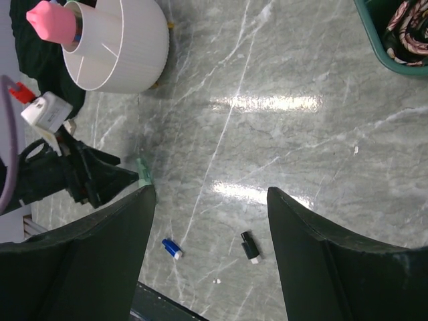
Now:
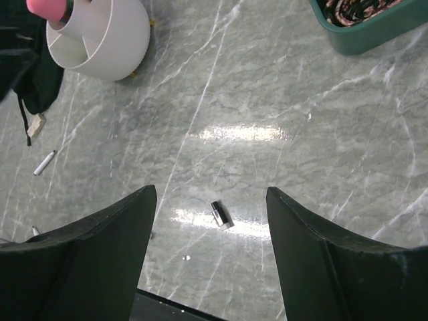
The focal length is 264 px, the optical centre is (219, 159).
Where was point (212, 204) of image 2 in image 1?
[242, 234]
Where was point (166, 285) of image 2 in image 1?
[198, 302]
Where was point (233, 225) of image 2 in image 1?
[264, 257]
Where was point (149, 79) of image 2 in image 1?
[171, 91]
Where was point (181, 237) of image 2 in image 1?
[211, 260]
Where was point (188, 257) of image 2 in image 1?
[219, 281]
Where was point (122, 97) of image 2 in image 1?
[145, 108]
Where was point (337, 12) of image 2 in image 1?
[402, 33]
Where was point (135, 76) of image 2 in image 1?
[157, 87]
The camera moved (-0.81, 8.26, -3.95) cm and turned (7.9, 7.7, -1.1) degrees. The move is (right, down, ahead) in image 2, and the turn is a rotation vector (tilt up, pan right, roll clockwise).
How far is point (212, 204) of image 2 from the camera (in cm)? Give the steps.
In image 1: (242, 234)
Lens distortion: small
Without the rotation = (242, 234) rotated by (-7.9, -7.7, 1.1) degrees = (205, 275)
Parallax in y = 275 − 204 = 71 px
Pixels from centre = 275 − 159 = 116 px
Depth = (focal length × move down − pixels from centre × move ahead) / parallax = (264 × 8.26 − 116 × (-3.95)) / 71 = (2180.64 − (-458.2)) / 71 = 2638.84 / 71 = 37.2 cm
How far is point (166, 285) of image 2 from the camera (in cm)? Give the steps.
In image 1: (198, 302)
Lens distortion: small
Without the rotation = (198, 302) rotated by (-7.9, -7.7, 1.1) degrees = (154, 356)
Parallax in y = 356 − 285 = 71 px
Pixels from centre = 356 − 159 = 197 px
Depth = (focal length × move down − pixels from centre × move ahead) / parallax = (264 × 8.26 − 197 × (-3.95)) / 71 = (2180.64 − (-778.15)) / 71 = 2958.79 / 71 = 41.7 cm
